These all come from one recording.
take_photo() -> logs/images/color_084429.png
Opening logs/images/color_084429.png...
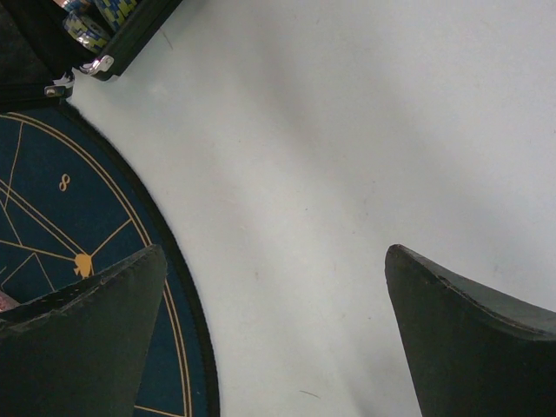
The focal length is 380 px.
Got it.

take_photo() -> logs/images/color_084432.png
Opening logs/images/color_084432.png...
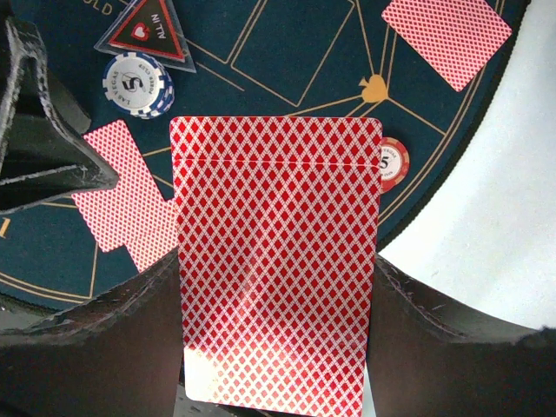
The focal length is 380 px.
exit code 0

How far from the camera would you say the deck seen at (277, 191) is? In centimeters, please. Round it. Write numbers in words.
Eleven centimetres
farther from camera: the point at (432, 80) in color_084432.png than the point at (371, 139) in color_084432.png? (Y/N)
Y
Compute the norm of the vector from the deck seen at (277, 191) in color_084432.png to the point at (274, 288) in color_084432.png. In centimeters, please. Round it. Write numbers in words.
Three centimetres
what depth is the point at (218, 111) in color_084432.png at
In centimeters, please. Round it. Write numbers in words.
Twenty-nine centimetres
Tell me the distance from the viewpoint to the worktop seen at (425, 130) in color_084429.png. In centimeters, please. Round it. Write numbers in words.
Twenty-five centimetres
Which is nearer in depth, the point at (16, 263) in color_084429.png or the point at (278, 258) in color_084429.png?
The point at (278, 258) in color_084429.png
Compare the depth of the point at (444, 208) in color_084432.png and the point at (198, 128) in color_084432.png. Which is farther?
The point at (444, 208) in color_084432.png
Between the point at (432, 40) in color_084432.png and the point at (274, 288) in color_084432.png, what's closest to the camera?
The point at (274, 288) in color_084432.png
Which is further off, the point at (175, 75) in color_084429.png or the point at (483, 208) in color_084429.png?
The point at (175, 75) in color_084429.png
